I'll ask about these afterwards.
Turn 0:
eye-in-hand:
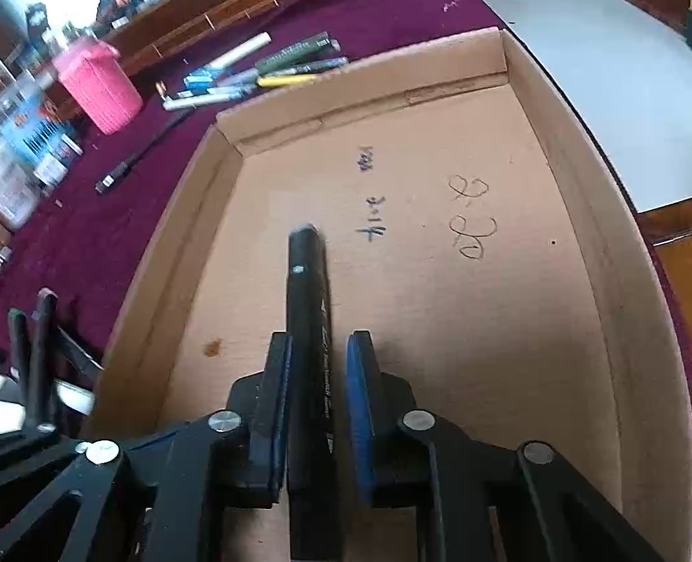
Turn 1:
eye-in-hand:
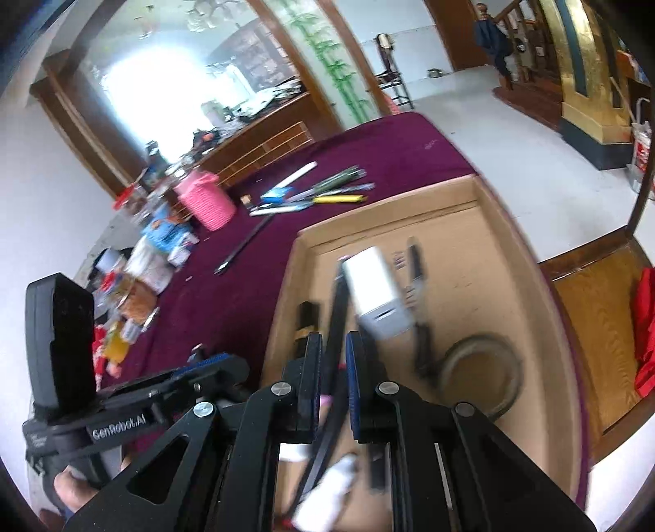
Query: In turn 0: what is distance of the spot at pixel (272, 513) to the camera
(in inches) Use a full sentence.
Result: The distance from the camera to the spot at pixel (272, 513) is 4.9 inches.
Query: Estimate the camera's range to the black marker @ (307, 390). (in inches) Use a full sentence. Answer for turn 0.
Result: Seen from the camera, the black marker @ (307, 390) lies at a depth of 5.3 inches.
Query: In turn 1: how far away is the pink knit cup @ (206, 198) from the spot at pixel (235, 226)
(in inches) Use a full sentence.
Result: The direct distance between the spot at pixel (235, 226) and the pink knit cup @ (206, 198) works out to 3.5 inches.
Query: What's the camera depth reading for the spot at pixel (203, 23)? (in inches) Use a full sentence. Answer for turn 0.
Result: Seen from the camera, the spot at pixel (203, 23) lies at a depth of 37.0 inches.
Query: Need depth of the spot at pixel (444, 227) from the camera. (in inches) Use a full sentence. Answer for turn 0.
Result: The camera is separated from the spot at pixel (444, 227) by 6.7 inches.
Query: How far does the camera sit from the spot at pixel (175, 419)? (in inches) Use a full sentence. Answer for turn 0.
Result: The estimated depth of the spot at pixel (175, 419) from the camera is 6.6 inches.
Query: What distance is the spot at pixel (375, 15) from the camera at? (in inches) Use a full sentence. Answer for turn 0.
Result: The camera sees the spot at pixel (375, 15) at a depth of 14.4 inches.
